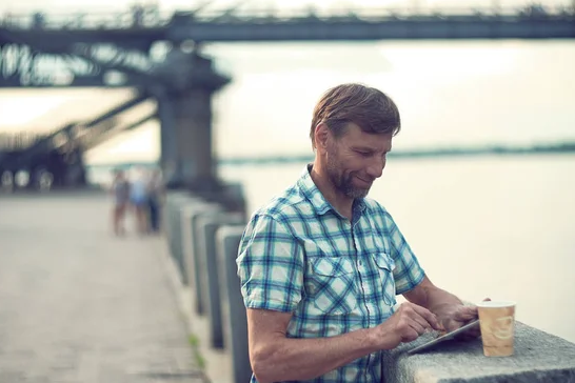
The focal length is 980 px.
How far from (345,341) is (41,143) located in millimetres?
45457

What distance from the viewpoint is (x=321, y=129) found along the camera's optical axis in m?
2.62

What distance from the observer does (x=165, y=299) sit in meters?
10.6

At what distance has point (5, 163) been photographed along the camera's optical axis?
151ft

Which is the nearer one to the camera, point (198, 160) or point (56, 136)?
point (198, 160)

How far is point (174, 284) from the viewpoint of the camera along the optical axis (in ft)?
37.9

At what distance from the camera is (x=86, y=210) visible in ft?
95.0

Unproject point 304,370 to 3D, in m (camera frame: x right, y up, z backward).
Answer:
(0.05, -0.47, -2.54)

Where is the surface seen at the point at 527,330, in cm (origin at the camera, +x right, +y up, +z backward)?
(69, -40, -283)

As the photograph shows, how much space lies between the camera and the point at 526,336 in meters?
2.75

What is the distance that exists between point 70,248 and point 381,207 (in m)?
14.7

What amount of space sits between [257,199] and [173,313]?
37.7 meters

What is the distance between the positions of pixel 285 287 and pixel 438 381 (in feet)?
1.52

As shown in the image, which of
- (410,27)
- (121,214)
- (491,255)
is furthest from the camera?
(410,27)

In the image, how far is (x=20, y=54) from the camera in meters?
39.6

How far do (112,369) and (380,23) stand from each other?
37.8 m

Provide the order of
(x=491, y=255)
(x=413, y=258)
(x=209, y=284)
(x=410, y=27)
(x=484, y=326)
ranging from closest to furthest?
(x=484, y=326) < (x=413, y=258) < (x=209, y=284) < (x=491, y=255) < (x=410, y=27)

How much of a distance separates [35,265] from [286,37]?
29.8m

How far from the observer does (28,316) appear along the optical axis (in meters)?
9.64

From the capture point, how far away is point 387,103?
2.59 m

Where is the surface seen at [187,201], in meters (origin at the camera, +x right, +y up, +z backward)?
(-1.45, -0.15, -14.21)

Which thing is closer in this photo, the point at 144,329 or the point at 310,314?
the point at 310,314

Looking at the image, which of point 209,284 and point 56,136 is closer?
point 209,284
